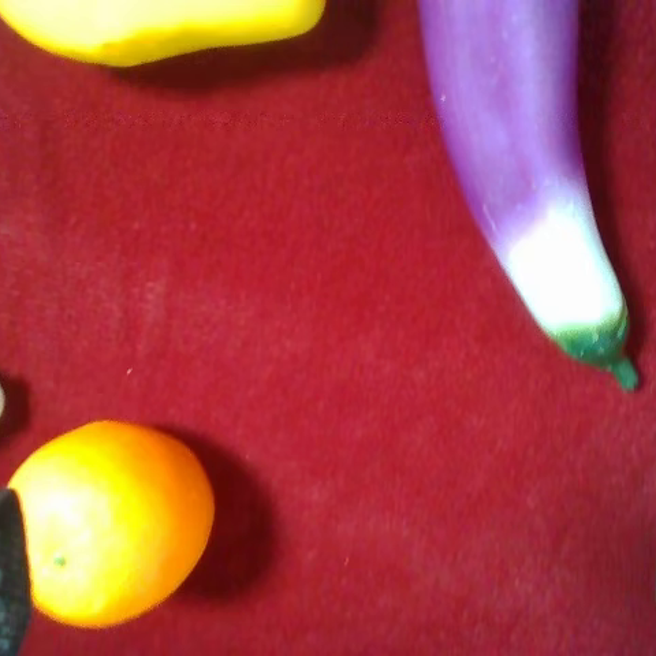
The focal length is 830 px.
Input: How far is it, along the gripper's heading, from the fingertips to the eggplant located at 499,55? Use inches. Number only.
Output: 6.5
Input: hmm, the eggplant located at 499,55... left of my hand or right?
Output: right
